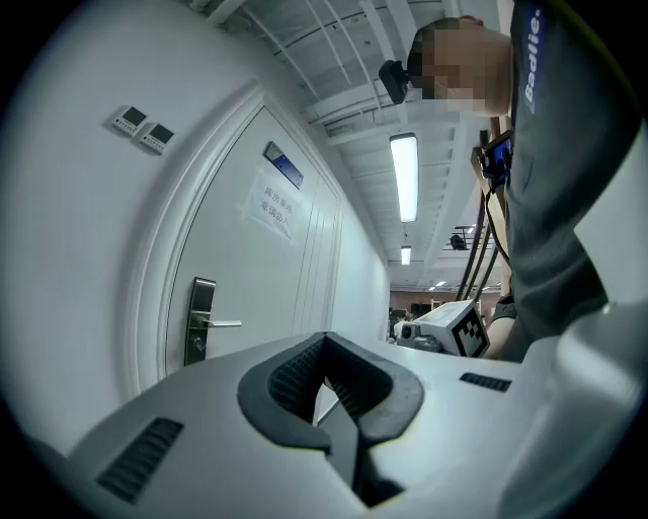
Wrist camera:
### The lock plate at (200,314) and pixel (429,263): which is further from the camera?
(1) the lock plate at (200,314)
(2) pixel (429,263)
2

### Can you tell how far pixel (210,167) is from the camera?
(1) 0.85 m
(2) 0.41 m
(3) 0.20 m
2

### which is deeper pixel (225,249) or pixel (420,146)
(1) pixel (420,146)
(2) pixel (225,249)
1

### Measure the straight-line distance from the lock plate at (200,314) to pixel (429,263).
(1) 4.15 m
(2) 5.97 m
1

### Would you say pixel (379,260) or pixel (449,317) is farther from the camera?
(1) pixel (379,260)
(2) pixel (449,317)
1

